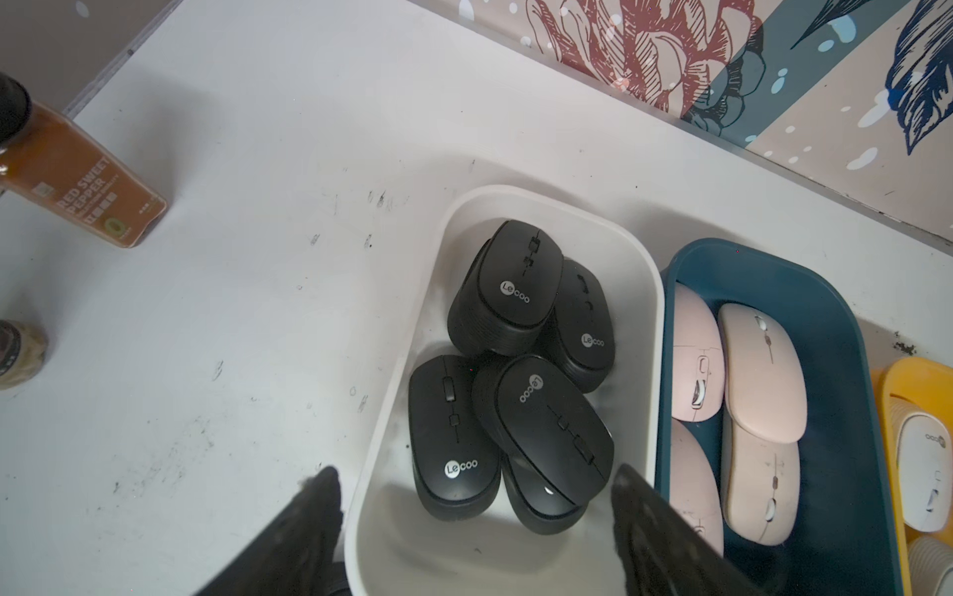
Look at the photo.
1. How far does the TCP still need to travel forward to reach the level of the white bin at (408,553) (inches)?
2
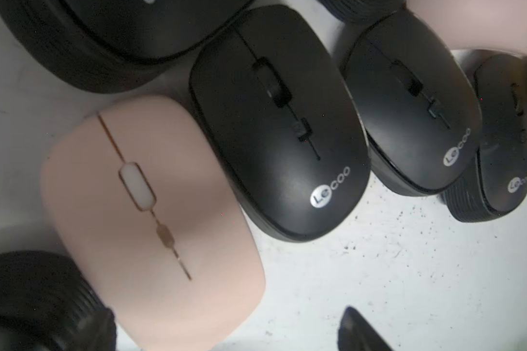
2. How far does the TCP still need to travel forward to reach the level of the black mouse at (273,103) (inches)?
2
